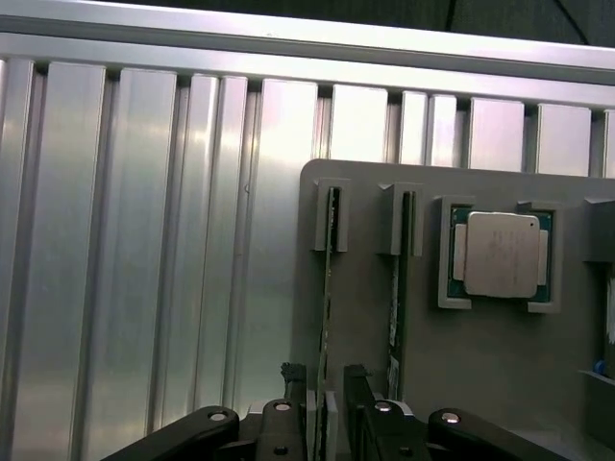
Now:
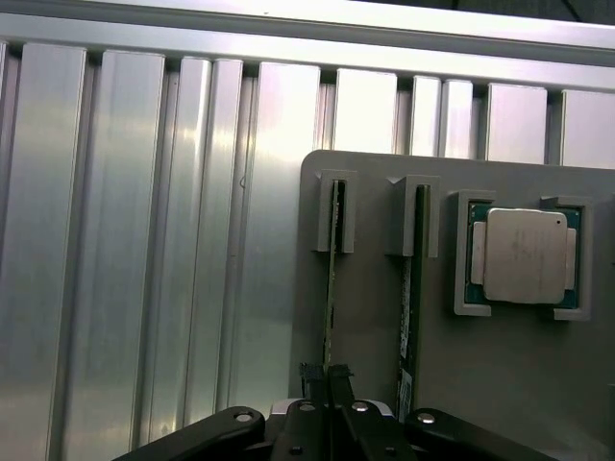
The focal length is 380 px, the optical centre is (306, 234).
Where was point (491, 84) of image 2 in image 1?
[473, 99]
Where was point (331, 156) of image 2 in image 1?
[327, 164]
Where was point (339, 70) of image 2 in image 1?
[335, 86]
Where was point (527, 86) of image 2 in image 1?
[506, 101]
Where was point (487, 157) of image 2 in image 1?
[469, 165]
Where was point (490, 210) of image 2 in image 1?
[470, 214]
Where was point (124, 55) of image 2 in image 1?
[140, 72]
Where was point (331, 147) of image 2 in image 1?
[327, 155]
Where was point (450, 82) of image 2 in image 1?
[436, 96]
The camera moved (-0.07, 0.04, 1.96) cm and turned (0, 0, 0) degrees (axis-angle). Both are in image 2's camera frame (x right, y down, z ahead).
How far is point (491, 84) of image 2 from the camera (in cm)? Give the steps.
In image 1: (473, 99)
Lens distortion: small
With the camera's turn undone = (473, 99) rotated by (0, 0, 0) degrees = (473, 99)
Disparity in x = 473 - 491 = -18 px
Pixels from centre = 473 - 306 = 167 px
Depth = (focal length * move right - pixels from centre * move ahead) / disparity = (380 * (-0.07) - 167 * 1.96) / (-18) = (-26.6 - 327.32) / (-18) = -353.92 / (-18) = 19.7 cm
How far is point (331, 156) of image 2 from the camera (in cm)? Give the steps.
In image 1: (327, 164)
Lens distortion: small
With the camera's turn undone = (327, 164) rotated by (0, 0, 0) degrees = (327, 164)
Disparity in y = 164 - 156 = 8 px, too small to triangulate
Depth: about 18.6 cm
